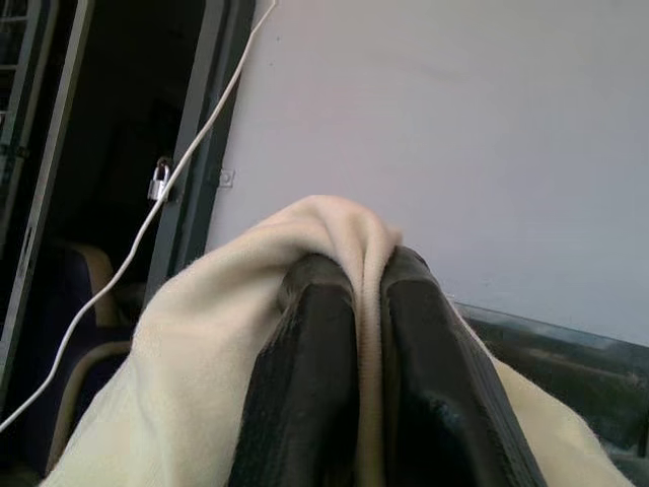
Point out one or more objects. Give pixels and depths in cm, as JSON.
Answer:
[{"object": "cream cloth", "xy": [335, 245], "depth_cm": 8.5}]

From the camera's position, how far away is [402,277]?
7.5cm

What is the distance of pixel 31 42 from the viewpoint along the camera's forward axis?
3.960 feet

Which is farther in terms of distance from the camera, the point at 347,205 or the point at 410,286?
the point at 347,205

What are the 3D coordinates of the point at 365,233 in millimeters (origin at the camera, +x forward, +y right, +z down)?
(88, 8, -1)

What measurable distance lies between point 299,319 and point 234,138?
76.1 cm

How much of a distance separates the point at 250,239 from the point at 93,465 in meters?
0.05

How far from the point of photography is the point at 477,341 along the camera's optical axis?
0.07 meters

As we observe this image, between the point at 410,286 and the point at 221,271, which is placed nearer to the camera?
the point at 410,286

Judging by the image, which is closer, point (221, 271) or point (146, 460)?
point (146, 460)

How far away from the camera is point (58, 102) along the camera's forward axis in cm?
125.1

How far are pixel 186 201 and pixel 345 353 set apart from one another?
74.7 cm

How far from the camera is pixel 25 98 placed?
1.24 metres

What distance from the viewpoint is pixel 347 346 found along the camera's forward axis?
0.06 meters

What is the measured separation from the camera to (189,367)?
3.23 inches

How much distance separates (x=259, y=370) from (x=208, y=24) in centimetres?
87.1

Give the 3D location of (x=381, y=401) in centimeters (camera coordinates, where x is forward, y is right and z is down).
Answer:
(6.8, 0.9, 2.7)

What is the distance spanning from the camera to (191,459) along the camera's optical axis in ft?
0.22
